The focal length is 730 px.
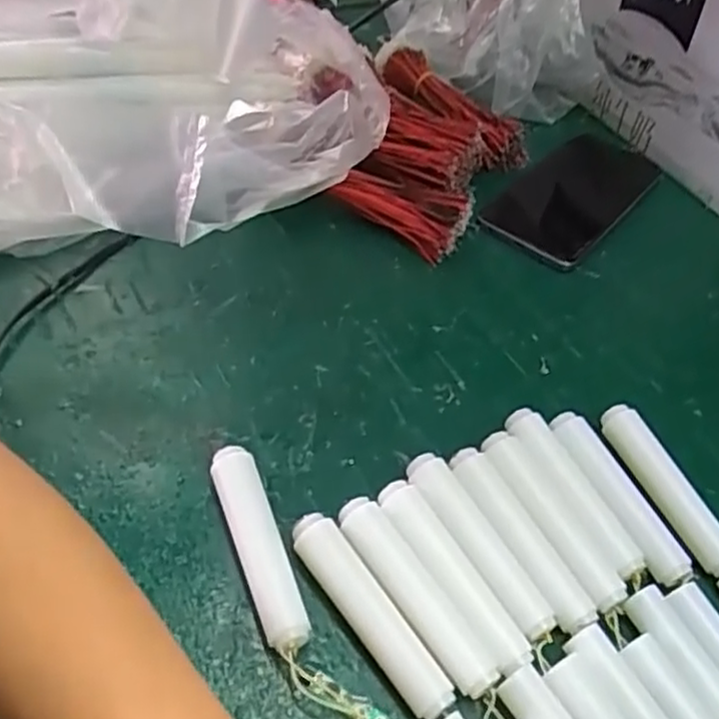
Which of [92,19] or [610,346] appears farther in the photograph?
[92,19]

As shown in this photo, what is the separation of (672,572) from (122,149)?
12.32 inches

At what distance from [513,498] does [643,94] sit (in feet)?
1.16

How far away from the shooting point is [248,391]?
1.228 ft

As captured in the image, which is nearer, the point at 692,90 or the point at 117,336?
the point at 117,336

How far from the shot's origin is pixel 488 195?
1.718ft

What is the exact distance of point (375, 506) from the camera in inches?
12.41

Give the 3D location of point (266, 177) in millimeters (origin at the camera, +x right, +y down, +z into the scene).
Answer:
(-44, -87, 347)

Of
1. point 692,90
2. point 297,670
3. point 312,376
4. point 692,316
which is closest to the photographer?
point 297,670

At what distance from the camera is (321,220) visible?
0.47 m

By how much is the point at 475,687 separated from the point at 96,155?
290 millimetres

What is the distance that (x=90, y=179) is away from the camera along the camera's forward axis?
13.79 inches

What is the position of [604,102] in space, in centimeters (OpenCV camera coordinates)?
(19.0, -20.0, 56.0)

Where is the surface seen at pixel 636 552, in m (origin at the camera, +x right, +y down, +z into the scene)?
(0.119, 0.082, 0.314)

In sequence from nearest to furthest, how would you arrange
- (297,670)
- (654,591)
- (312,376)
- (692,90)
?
1. (297,670)
2. (654,591)
3. (312,376)
4. (692,90)

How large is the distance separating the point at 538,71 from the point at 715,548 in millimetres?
351

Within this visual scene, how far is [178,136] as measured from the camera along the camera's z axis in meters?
0.32

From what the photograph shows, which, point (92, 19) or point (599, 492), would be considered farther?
point (92, 19)

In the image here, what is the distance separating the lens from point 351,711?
0.898 ft

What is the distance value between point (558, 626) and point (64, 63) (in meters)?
0.43

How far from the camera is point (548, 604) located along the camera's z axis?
297 mm

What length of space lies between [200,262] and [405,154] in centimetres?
15.1

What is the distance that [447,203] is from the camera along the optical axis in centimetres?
45.1
